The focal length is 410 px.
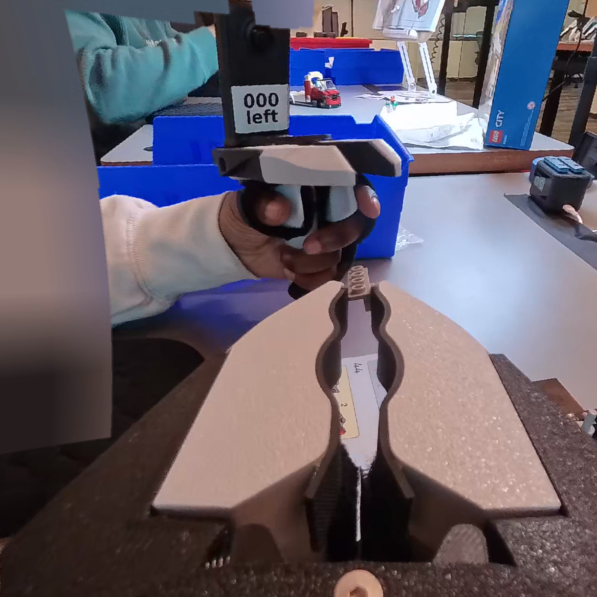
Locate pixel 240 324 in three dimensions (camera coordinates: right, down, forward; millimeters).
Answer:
(-42, 20, 349)

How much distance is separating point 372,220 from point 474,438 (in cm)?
19.3

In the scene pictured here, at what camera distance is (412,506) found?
0.069 meters

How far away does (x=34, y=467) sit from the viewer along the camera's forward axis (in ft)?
0.745

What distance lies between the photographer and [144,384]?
0.892 ft

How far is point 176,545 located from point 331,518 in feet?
0.494

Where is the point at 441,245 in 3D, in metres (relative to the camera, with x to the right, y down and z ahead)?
(0.164, -0.062, 0.442)

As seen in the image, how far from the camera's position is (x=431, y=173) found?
66.2 cm

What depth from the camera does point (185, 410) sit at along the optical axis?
0.276ft

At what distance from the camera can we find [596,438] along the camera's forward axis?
0.157 metres

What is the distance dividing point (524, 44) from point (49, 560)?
75.2 centimetres

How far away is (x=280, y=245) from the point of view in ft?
0.966

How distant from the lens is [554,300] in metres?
0.338

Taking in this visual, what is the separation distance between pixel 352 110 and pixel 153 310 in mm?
855

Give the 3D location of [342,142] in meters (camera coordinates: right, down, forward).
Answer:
(0.027, -0.085, 0.224)

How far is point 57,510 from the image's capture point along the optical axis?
0.228 ft
